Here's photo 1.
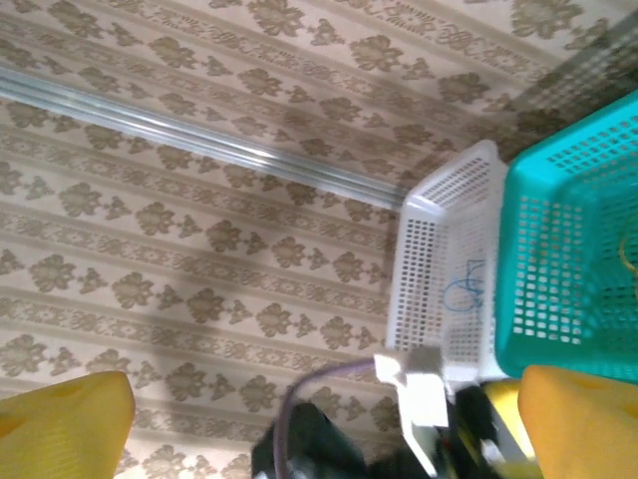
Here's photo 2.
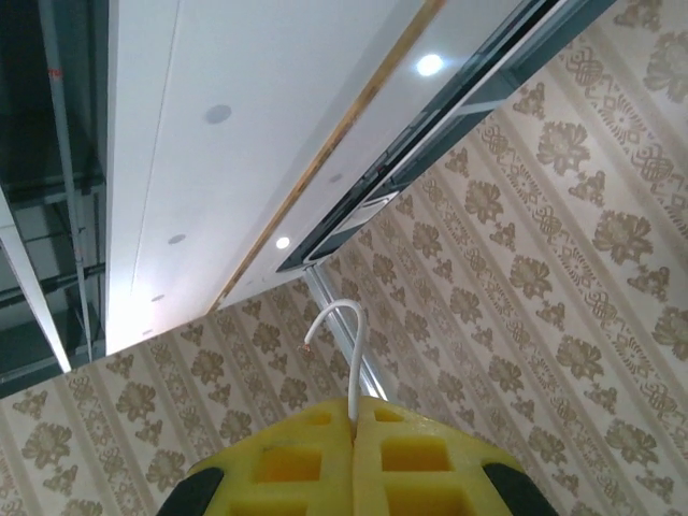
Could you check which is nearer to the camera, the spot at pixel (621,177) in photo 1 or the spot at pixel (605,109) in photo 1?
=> The spot at pixel (605,109) in photo 1.
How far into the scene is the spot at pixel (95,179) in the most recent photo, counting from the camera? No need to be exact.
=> 2688 millimeters.
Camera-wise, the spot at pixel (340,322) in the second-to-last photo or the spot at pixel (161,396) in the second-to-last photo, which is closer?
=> The spot at pixel (161,396) in the second-to-last photo.
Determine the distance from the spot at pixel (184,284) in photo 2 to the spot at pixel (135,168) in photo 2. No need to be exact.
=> 2329 millimeters.
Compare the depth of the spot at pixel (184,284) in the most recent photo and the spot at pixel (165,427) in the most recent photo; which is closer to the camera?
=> The spot at pixel (165,427) in the most recent photo.
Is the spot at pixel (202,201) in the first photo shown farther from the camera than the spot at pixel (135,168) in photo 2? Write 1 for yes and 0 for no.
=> 0
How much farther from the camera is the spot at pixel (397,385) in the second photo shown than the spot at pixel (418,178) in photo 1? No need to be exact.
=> 135 millimeters.
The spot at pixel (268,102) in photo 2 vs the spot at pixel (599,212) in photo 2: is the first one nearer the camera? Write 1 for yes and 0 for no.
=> 0
